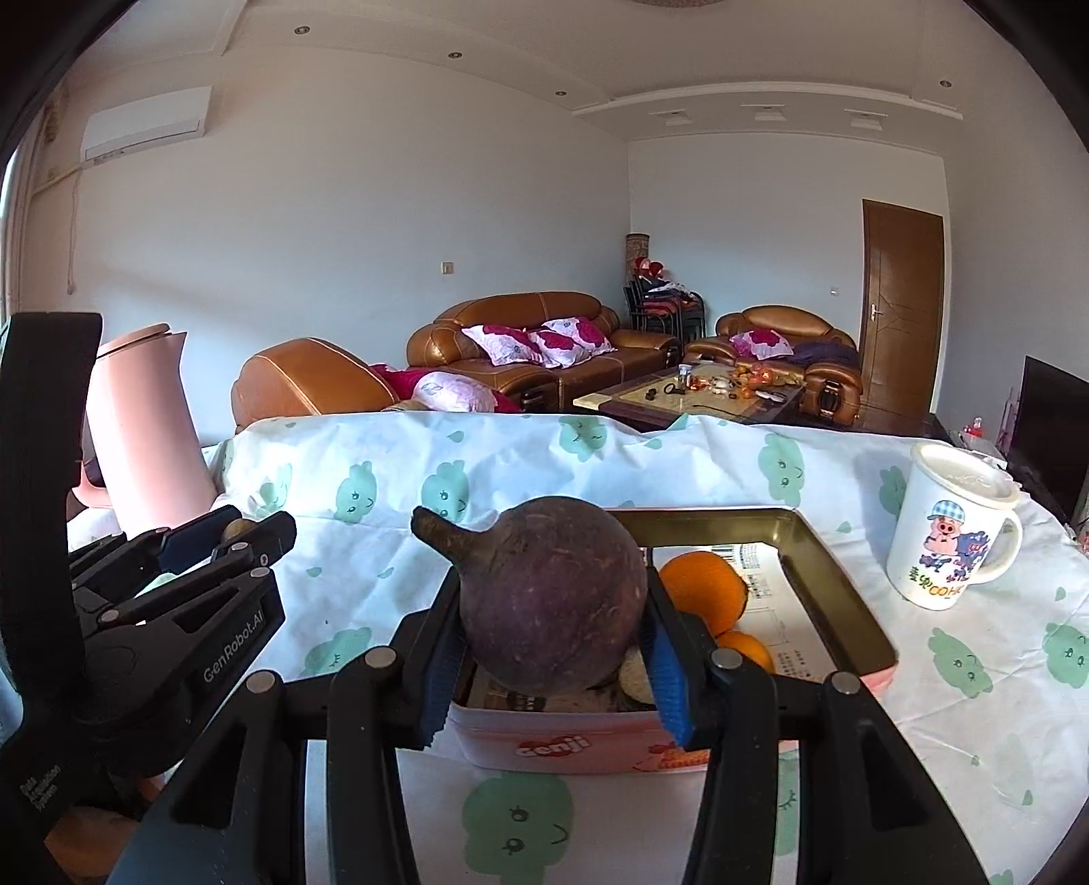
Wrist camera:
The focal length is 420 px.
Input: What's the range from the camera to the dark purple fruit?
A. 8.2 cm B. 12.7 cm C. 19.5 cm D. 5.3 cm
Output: A
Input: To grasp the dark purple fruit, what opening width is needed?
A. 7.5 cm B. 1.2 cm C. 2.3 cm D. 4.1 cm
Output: D
